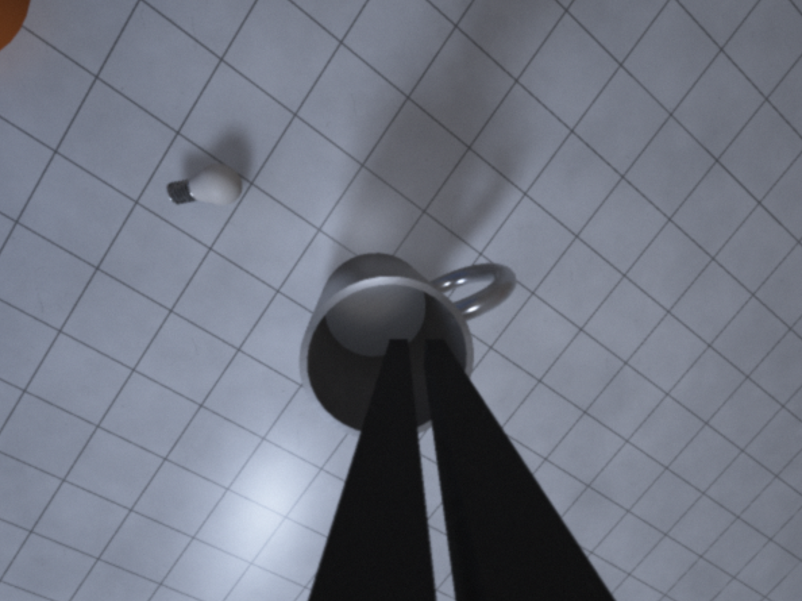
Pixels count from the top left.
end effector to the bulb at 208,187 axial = 0.056 m.
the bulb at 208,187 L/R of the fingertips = Left.
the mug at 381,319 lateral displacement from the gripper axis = Left: 0.016 m.
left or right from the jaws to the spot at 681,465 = Right.
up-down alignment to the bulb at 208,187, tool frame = Up: 0.061 m.
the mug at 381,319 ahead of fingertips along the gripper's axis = 0.070 m.
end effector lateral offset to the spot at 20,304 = Left: 0.224 m.
